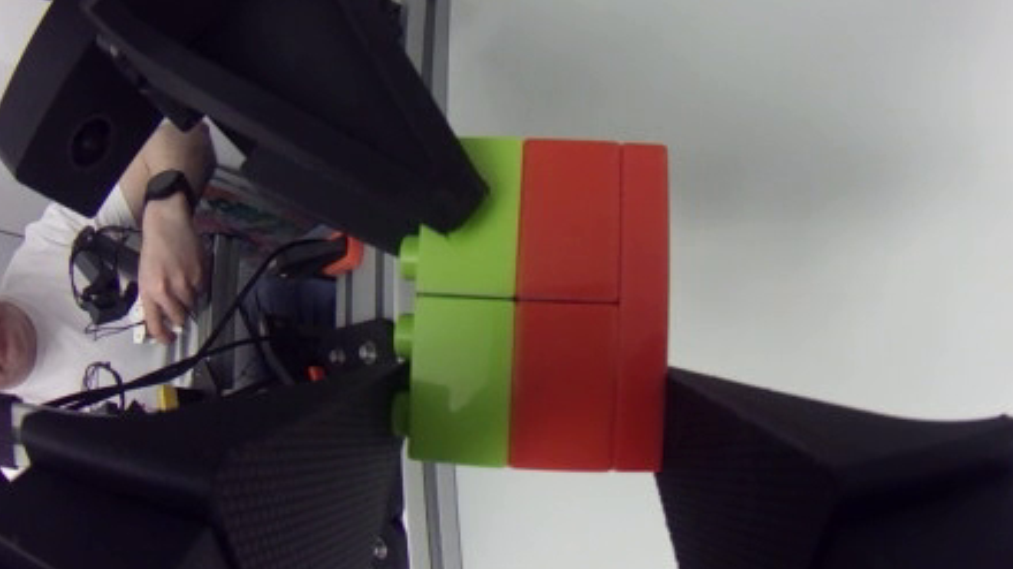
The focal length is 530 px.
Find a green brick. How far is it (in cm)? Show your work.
Pixel: (452, 342)
Endpoints: (410, 382), (509, 382)
Size in the image = 509 - 410 = 99 px
Actual size ~ 2.1 cm
Depth = focal length * actual size / size in the image = 530 * 2.1 / 99 = 11.2 cm
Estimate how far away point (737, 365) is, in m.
0.196
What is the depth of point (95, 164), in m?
0.113
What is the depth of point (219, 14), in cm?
8.6
